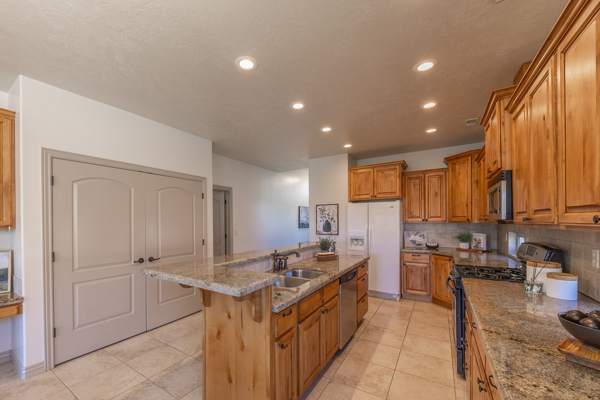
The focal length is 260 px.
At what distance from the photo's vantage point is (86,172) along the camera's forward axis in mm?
2509

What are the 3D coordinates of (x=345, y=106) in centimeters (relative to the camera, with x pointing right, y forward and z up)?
(46, 316, 103)

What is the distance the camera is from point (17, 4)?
1.50m

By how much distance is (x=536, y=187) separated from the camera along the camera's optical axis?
1.79 metres

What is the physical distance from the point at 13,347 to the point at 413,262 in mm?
5351

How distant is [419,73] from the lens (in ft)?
8.40

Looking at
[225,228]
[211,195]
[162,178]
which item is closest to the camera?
[162,178]

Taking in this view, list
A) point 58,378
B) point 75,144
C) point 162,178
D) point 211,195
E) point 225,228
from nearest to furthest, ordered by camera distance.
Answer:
1. point 58,378
2. point 75,144
3. point 162,178
4. point 211,195
5. point 225,228

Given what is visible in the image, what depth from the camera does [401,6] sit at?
1796mm

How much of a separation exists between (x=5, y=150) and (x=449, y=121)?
493cm

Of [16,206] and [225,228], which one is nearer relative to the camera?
[16,206]

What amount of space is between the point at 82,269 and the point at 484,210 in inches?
176

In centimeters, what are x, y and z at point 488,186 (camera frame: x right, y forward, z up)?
(188, 295, 10)

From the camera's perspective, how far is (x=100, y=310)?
98.4 inches

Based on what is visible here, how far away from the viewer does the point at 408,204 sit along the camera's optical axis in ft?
16.5

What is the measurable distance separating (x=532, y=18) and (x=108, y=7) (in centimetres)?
271

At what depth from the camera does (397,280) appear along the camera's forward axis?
14.8ft

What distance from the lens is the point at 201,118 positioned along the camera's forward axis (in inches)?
127

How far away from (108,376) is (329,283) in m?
2.19

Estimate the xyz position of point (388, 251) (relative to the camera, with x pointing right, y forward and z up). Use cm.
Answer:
(145, 460, -93)

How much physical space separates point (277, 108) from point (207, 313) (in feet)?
7.72

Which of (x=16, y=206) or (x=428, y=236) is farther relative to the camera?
(x=428, y=236)

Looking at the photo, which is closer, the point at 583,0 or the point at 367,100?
the point at 583,0
